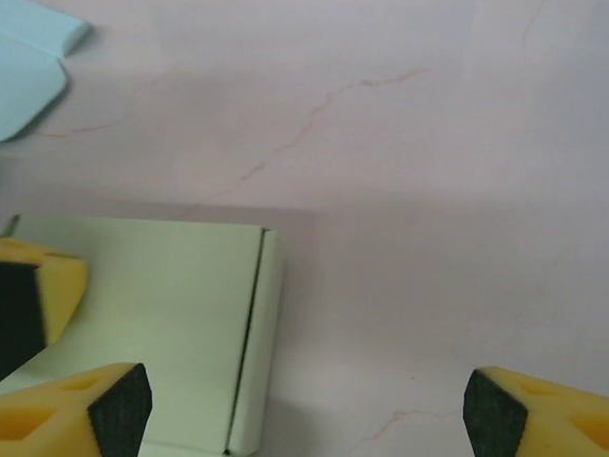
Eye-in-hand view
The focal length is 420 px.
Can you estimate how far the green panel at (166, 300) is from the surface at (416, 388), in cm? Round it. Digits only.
13
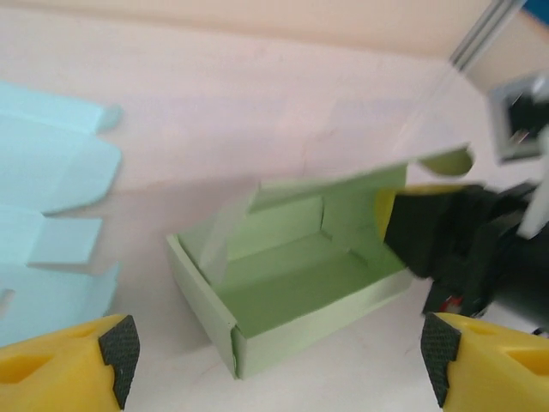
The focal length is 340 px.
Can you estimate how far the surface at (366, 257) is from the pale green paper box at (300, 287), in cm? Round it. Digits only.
6
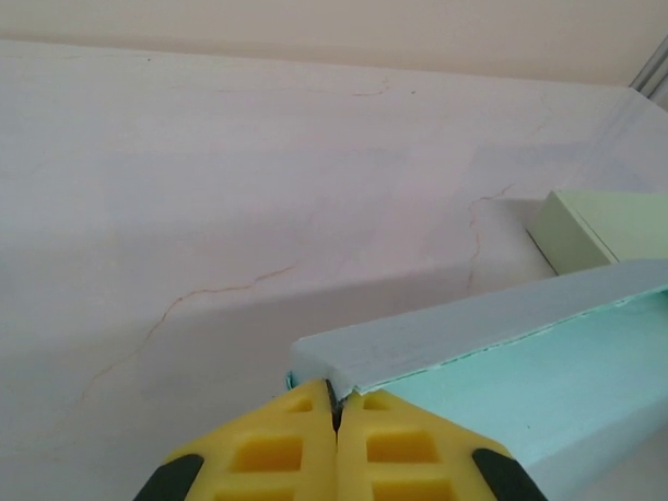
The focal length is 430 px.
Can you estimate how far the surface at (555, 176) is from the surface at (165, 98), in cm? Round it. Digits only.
36
